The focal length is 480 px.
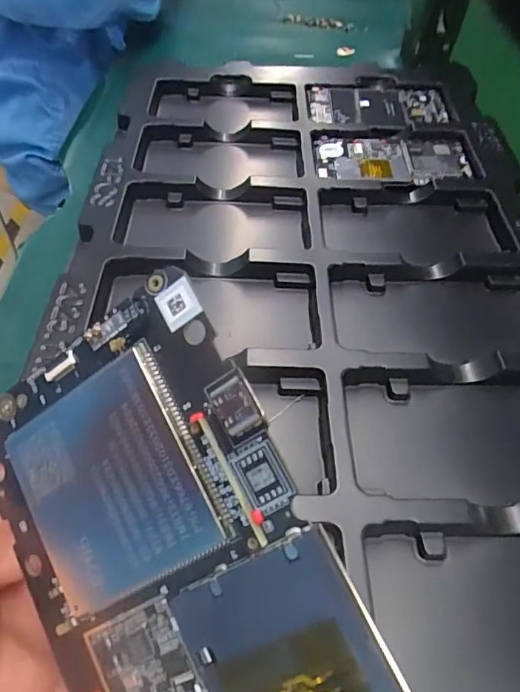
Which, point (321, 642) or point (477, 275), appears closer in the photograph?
point (321, 642)

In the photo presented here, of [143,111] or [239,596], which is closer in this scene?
[239,596]

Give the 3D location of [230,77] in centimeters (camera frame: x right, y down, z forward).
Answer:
(-2.9, -26.5, 47.4)

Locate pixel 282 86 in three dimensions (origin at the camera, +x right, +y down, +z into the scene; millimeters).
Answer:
(23, -255, 470)

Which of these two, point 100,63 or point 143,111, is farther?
point 100,63

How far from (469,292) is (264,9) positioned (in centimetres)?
55.1

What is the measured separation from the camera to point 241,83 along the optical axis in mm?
475

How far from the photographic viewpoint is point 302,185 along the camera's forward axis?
14.54 inches

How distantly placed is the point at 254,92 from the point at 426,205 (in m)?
0.221

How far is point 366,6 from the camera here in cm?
73.1

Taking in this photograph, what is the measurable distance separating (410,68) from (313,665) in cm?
54.6

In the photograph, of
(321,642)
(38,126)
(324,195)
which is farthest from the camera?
(38,126)

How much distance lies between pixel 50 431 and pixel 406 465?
0.224m

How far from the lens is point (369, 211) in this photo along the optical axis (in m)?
0.371

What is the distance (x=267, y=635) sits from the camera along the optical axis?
80 millimetres

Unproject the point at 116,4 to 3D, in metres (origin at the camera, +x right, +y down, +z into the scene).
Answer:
(-0.149, -0.357, 0.503)

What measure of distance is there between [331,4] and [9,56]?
0.452m

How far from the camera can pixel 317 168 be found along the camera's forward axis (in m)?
0.389

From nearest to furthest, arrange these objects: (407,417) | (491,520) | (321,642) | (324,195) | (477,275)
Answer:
(321,642)
(491,520)
(407,417)
(477,275)
(324,195)

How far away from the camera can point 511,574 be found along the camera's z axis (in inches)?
8.53

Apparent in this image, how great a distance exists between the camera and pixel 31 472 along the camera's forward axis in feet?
0.345

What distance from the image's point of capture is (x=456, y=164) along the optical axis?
397 mm

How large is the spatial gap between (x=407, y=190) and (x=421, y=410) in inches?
7.57
